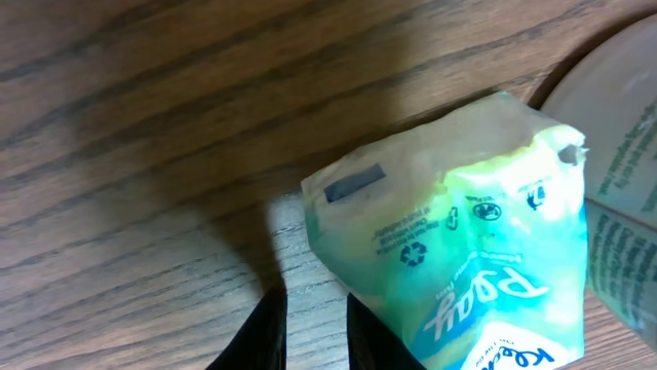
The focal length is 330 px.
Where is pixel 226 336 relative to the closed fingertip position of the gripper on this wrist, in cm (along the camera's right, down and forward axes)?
(-3.0, 1.2, 0.6)

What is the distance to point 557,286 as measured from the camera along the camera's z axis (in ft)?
0.233

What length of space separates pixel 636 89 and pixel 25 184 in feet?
0.405

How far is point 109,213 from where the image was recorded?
2.94 inches

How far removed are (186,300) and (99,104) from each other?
55 mm

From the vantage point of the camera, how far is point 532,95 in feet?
0.254

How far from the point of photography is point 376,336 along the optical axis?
6.6 centimetres

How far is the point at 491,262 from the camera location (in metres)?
0.069

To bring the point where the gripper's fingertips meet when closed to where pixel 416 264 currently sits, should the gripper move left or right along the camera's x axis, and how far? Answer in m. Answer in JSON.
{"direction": "right", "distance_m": 0.018}

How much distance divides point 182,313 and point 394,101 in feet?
0.264

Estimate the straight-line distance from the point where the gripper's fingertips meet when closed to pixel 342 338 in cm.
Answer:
2.3

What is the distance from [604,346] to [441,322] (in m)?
0.126

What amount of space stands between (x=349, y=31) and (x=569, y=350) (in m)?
0.089

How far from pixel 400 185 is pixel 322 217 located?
0.056ft

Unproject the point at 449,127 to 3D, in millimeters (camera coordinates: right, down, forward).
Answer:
(27, -12, 71)

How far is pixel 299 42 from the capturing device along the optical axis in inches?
2.52

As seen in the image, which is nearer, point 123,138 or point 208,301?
point 123,138

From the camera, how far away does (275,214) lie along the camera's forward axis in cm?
8.2

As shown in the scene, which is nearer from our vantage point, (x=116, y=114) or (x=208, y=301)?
(x=116, y=114)

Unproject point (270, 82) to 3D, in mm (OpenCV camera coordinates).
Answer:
(-11, -20, 67)

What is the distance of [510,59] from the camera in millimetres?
72

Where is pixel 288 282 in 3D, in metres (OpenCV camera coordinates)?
(-0.010, 0.028, 0.094)

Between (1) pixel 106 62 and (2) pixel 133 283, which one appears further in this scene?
(2) pixel 133 283

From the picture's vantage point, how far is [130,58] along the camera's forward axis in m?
0.061
